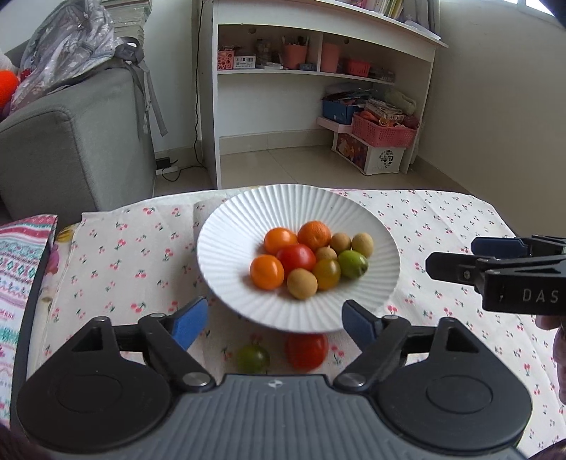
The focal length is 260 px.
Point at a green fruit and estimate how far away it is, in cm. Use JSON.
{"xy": [353, 264], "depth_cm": 24.5}
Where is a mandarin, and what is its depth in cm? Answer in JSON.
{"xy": [314, 234], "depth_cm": 28.1}
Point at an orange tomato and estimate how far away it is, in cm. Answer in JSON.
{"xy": [267, 271], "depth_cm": 23.3}
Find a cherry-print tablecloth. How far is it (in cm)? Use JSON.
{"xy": [117, 255], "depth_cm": 28.8}
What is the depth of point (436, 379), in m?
0.053
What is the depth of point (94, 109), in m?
0.300
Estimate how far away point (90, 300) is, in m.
0.236
